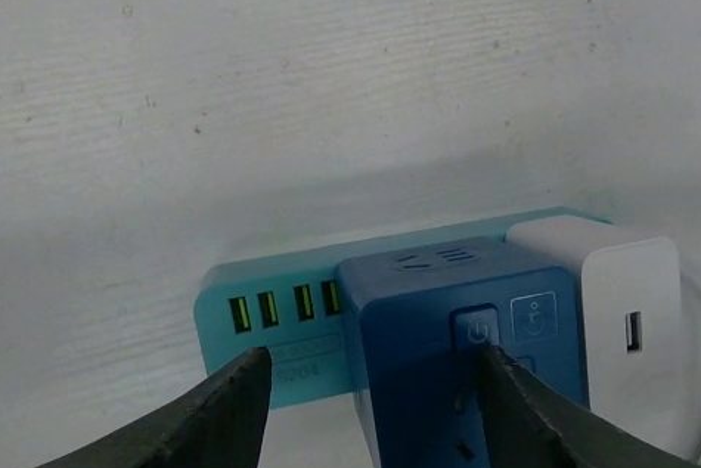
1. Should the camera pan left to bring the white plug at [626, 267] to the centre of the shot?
No
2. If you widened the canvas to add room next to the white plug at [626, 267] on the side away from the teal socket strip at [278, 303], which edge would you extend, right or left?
Right
